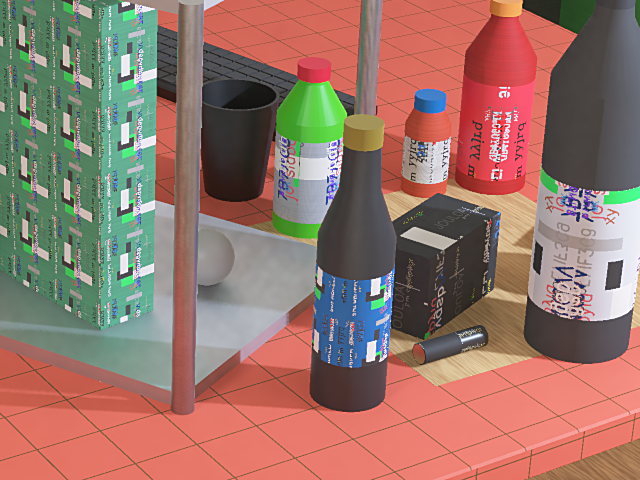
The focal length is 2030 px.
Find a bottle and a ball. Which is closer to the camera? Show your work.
Bottle: at (354, 279), depth ≈ 152.4 cm
Ball: at (214, 257), depth ≈ 170.0 cm
Comparison: 152.4 < 170.0
Closer to the camera: bottle
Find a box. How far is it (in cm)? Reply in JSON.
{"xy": [442, 262], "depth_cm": 167.0}
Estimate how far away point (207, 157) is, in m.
1.897
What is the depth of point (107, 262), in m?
1.624
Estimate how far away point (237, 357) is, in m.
1.629
